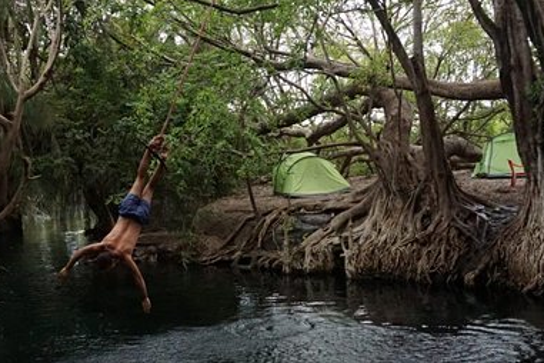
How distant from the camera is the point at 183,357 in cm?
912

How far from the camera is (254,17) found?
14.1 metres

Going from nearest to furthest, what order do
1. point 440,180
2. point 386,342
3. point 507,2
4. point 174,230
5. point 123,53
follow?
point 386,342, point 507,2, point 440,180, point 123,53, point 174,230

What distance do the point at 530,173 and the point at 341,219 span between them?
514cm

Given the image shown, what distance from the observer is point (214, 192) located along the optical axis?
20352mm

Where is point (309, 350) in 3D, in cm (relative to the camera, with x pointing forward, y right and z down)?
(938, 54, 252)

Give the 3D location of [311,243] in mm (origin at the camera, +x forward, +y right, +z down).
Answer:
(16216, 999, 1593)

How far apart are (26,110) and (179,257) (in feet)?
22.1

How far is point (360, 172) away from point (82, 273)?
1443cm

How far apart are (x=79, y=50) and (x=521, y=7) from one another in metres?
10.8

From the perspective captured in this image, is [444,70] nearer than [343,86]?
No

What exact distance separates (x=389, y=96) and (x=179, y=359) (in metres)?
9.83

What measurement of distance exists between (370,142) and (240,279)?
484 centimetres

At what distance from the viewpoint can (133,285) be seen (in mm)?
16515

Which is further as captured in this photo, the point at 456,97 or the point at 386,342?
the point at 456,97

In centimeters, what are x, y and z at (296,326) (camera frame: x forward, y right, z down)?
(1095, 41, 252)

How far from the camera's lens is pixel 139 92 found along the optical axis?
17480 mm

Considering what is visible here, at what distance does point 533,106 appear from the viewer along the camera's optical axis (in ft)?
39.0

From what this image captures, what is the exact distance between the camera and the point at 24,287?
15769 millimetres

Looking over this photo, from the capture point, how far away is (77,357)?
30.3ft

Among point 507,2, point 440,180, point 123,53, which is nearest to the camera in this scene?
point 507,2

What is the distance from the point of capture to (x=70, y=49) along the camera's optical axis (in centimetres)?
1581

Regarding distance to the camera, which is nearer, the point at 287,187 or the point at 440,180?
the point at 440,180
